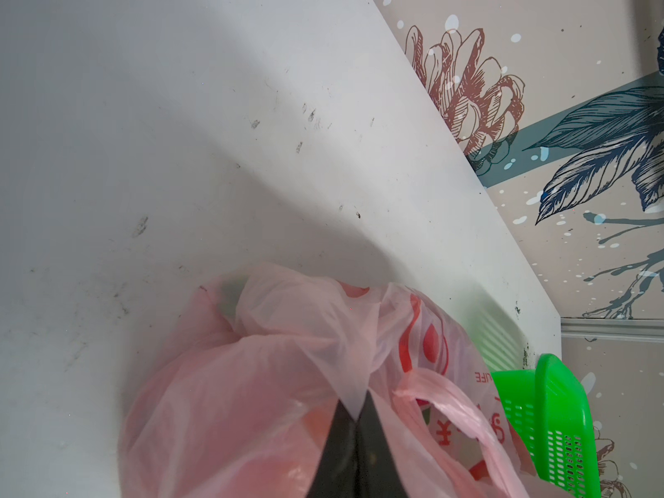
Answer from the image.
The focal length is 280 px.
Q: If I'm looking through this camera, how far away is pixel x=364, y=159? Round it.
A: About 0.30 metres.
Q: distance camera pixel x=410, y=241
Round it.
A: About 0.34 metres.
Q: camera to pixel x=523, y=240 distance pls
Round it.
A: About 0.61 metres.
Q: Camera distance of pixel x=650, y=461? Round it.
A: About 0.56 metres.
